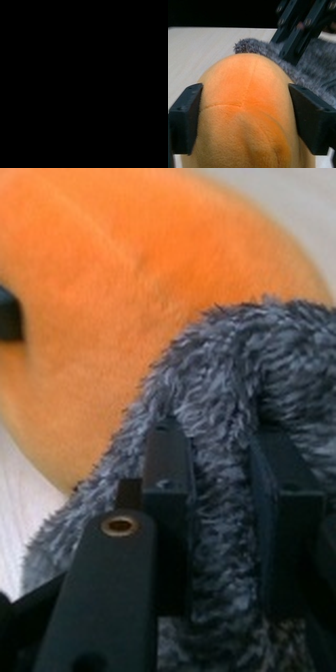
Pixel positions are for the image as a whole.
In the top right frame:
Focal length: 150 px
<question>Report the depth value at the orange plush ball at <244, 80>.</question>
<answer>Roughly 90 mm from the viewpoint.</answer>
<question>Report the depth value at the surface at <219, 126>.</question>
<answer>Roughly 76 mm from the viewpoint.</answer>
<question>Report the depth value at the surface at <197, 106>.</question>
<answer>Roughly 80 mm from the viewpoint.</answer>
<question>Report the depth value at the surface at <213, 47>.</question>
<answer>Roughly 392 mm from the viewpoint.</answer>
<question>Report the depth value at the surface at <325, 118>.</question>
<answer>Roughly 73 mm from the viewpoint.</answer>
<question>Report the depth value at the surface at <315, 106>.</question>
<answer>Roughly 77 mm from the viewpoint.</answer>
